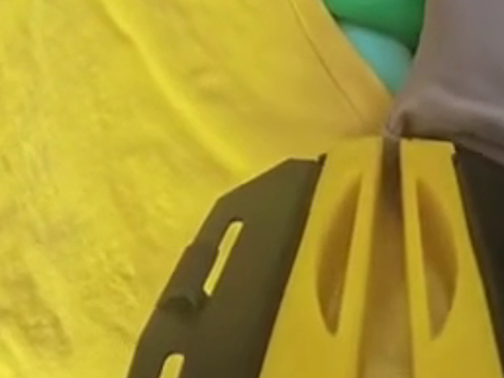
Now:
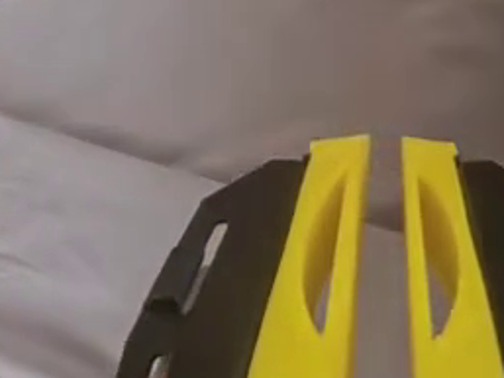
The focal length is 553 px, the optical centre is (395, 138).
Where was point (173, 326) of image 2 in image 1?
on the gripper
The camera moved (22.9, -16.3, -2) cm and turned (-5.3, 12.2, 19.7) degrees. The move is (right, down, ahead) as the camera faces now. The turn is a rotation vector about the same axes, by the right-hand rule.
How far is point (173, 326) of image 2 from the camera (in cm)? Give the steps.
Same point in image 1: it moves with the camera, so can't triangulate
Estimated depth ≈ 7.8 cm
